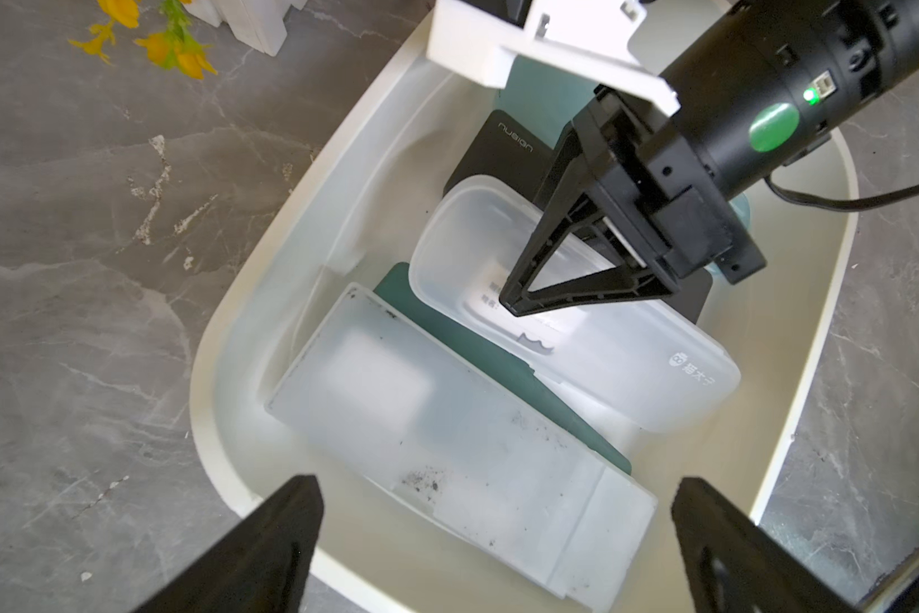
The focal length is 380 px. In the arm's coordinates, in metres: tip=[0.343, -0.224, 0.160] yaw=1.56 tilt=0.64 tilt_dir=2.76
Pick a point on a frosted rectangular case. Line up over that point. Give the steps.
Frosted rectangular case: pixel (444, 442)
Where the gripper would land: (439, 414)
Gap right in the picture ~ 0.002 m
Gap up in the picture ~ -0.013 m
Picture right, in the arm's axes = (cos(yaw), sin(yaw)) = (cos(1.56), sin(1.56)) = (0.011, 1.000)
Picture up, in the arm's axes = (-sin(yaw), cos(yaw)) = (-1.000, 0.011)
Move = gap right * picture right + gap up * picture up = 0.002 * (0.011, 1.000) + (-0.013) * (-1.000, 0.011) = (0.013, 0.002) m
Target = tip + move = (0.343, -0.224) + (0.013, 0.002) = (0.356, -0.222) m
Length of the move = sqrt(0.013**2 + 0.002**2) = 0.013 m
Lined up to begin with (within 0.02 m)? 0.013 < 0.02, so yes
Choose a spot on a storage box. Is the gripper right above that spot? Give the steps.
Storage box: pixel (263, 308)
Where the gripper would land: (439, 414)
Gap right in the picture ~ -0.082 m
Gap up in the picture ~ 0.050 m
Picture right, in the arm's axes = (cos(yaw), sin(yaw)) = (cos(1.56), sin(1.56)) = (0.011, 1.000)
Picture up, in the arm's axes = (-sin(yaw), cos(yaw)) = (-1.000, 0.011)
Move = gap right * picture right + gap up * picture up = -0.082 * (0.011, 1.000) + 0.050 * (-1.000, 0.011) = (-0.051, -0.081) m
Target = tip + move = (0.343, -0.224) + (-0.051, -0.081) = (0.292, -0.305) m
Length of the move = sqrt((-0.051)**2 + (-0.081)**2) = 0.096 m
Lined up (within 0.02 m)? 0.096 >= 0.02, so no
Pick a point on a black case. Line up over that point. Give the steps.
Black case: pixel (491, 152)
Where the gripper would land: (439, 414)
Gap right in the picture ~ 0.035 m
Gap up in the picture ~ 0.148 m
Picture right, in the arm's axes = (cos(yaw), sin(yaw)) = (cos(1.56), sin(1.56)) = (0.011, 1.000)
Picture up, in the arm's axes = (-sin(yaw), cos(yaw)) = (-1.000, 0.011)
Move = gap right * picture right + gap up * picture up = 0.035 * (0.011, 1.000) + 0.148 * (-1.000, 0.011) = (-0.148, 0.037) m
Target = tip + move = (0.343, -0.224) + (-0.148, 0.037) = (0.195, -0.187) m
Length of the move = sqrt((-0.148)**2 + 0.037**2) = 0.153 m
Lined up to begin with (within 0.02 m)? 0.153 >= 0.02, so no
